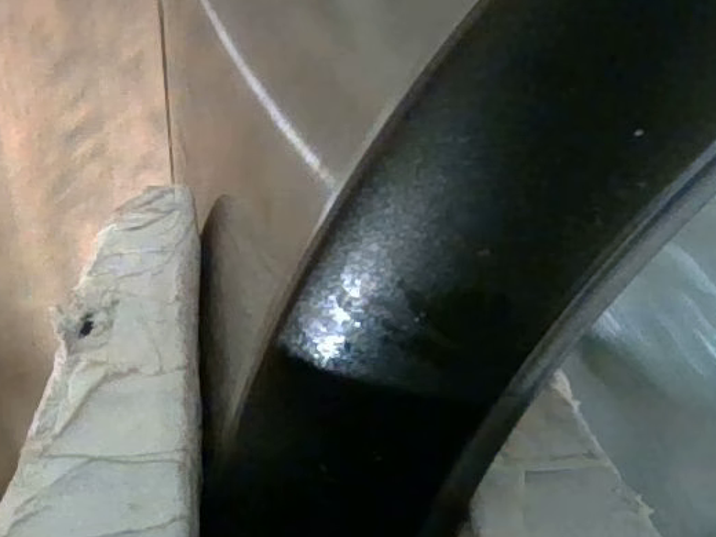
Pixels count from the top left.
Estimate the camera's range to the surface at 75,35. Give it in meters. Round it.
The z-distance from the camera to the surface at 75,35 is 0.44 meters.

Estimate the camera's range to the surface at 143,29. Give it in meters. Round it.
The z-distance from the camera to the surface at 143,29 is 0.44 meters.

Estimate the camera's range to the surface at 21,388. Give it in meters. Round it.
The z-distance from the camera to the surface at 21,388 is 0.53 meters.

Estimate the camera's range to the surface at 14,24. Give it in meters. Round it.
The z-distance from the camera to the surface at 14,24 is 0.43 meters.

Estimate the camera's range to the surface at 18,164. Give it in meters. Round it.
The z-distance from the camera to the surface at 18,164 is 0.47 meters.

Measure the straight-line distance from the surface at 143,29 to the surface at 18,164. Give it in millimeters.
Going straight from the surface at 143,29 to the surface at 18,164 covers 103 millimeters.

